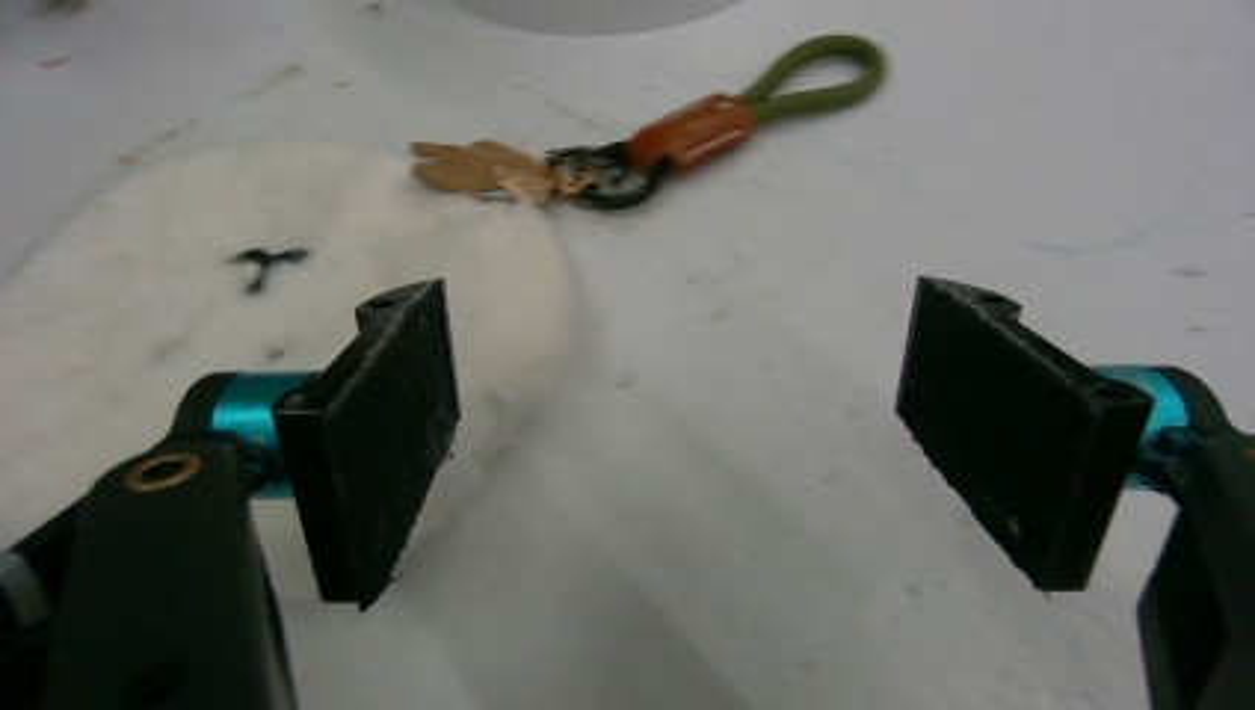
the orange leather tag near x=700, y=131 distance from viewpoint:
7.9 inches
length estimate for the orange leather tag near x=700, y=131:
1.6 inches
